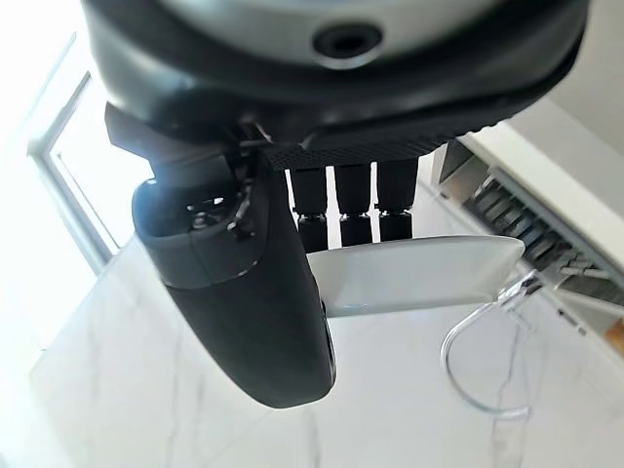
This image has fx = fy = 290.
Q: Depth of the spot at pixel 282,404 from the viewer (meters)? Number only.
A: 0.092
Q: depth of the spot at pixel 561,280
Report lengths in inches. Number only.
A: 22.1
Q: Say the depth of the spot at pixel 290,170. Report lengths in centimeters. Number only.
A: 12.9
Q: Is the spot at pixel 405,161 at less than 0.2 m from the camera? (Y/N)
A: Y
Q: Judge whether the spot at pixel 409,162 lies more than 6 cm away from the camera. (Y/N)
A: Y
